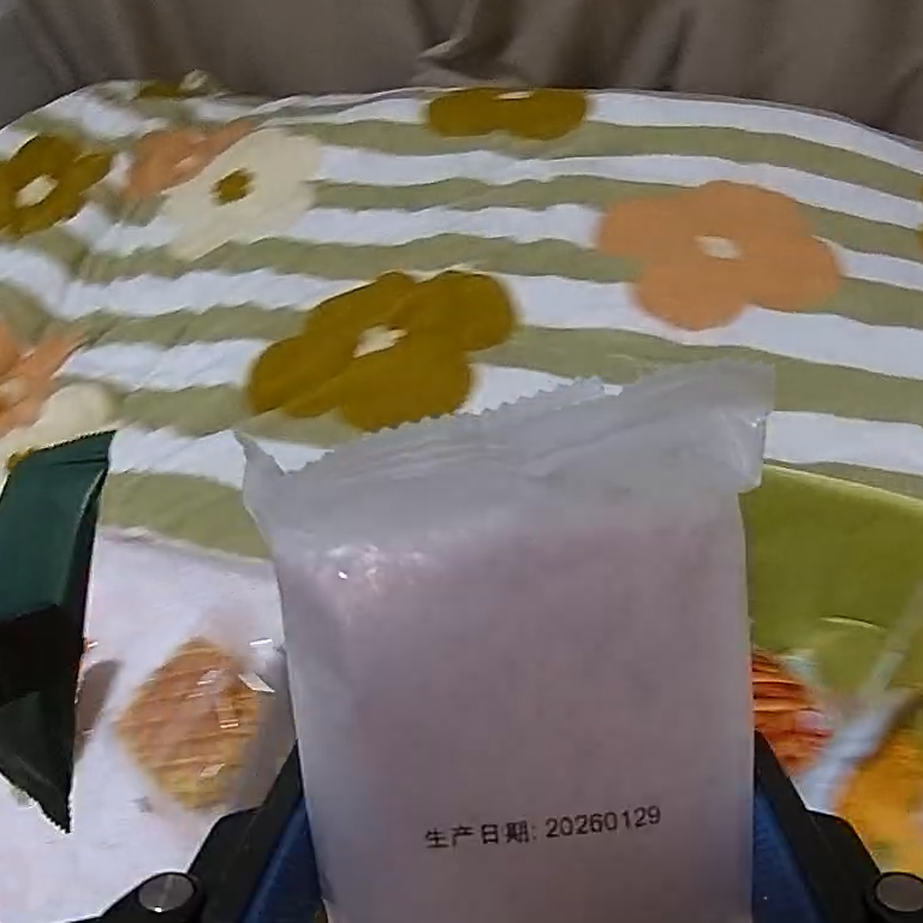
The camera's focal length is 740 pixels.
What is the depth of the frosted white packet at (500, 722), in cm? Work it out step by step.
Physical size ≈ 6.2 cm
Opposite edges: (297, 735), (751, 708)
Size in pixels = √((751 - 297)² + (735 - 708)²) = 455 px
Depth = focal length · physical size / size in pixels = 740 · 6.2 / 455 = 10.1 cm
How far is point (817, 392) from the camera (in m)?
0.67
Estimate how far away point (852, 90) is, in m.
0.98
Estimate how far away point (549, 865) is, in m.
0.09
